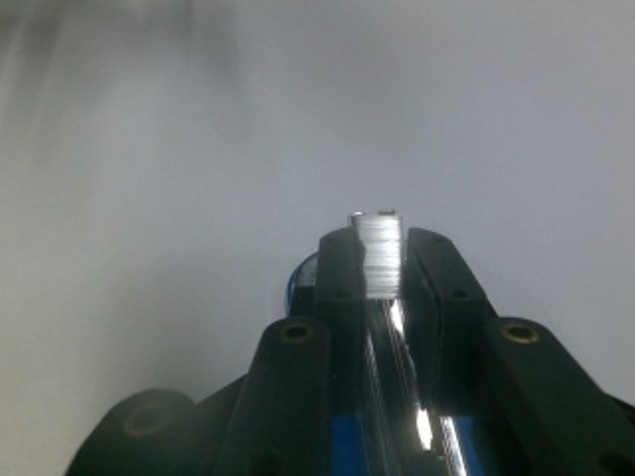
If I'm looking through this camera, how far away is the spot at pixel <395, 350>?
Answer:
87 millimeters
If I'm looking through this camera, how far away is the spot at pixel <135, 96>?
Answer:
226 millimeters
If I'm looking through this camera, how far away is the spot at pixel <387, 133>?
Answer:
201 millimeters
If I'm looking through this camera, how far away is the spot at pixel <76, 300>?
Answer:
163 millimeters
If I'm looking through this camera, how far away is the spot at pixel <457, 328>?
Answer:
72 millimeters
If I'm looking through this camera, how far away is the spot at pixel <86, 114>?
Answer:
220 millimeters
